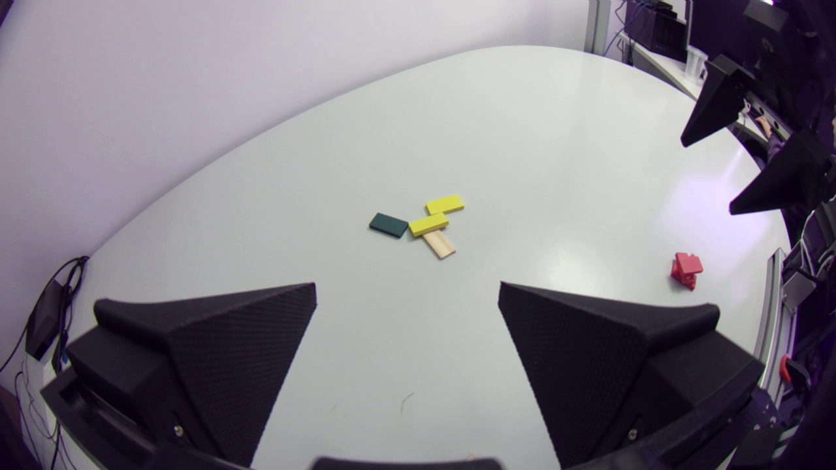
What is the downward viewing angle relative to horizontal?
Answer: 53°
